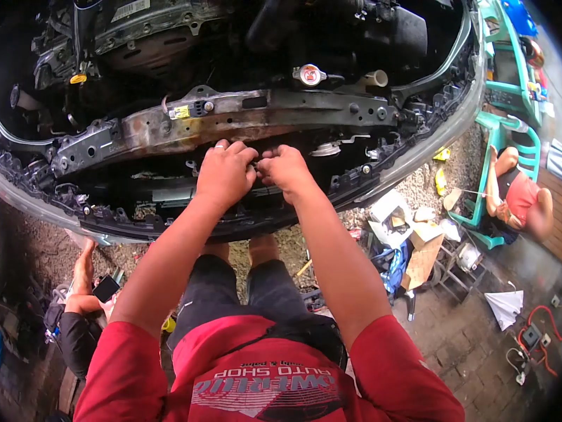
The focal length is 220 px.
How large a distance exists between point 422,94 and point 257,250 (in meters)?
0.840

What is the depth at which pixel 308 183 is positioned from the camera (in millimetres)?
366

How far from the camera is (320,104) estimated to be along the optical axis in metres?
0.390

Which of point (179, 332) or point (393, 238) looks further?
point (393, 238)

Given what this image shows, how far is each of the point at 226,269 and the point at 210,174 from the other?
1.378 ft

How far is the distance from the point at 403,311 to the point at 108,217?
213.5cm

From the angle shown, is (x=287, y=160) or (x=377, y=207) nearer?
(x=287, y=160)

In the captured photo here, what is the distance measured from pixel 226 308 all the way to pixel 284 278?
0.237 meters

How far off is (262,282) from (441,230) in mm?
1641

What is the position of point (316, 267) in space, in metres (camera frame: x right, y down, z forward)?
(0.061, 0.096, 0.359)

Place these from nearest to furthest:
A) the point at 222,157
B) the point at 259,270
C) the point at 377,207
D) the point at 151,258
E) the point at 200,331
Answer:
1. the point at 151,258
2. the point at 222,157
3. the point at 200,331
4. the point at 259,270
5. the point at 377,207

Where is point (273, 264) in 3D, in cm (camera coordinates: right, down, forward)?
(-2.5, 18.8, 74.2)

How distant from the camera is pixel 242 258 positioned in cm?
136.7

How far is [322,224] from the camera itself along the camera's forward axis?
0.356 m

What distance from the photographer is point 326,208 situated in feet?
1.171

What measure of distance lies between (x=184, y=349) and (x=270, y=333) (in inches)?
9.72

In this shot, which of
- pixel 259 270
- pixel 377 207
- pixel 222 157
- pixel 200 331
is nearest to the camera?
pixel 222 157

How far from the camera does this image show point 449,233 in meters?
1.499

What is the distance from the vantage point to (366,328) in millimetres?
273

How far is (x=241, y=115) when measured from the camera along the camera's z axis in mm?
376

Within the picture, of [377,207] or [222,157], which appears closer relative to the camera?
[222,157]

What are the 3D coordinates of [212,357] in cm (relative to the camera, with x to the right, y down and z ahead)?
(-11.5, 25.5, 30.0)

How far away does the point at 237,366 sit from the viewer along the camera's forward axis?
227 mm
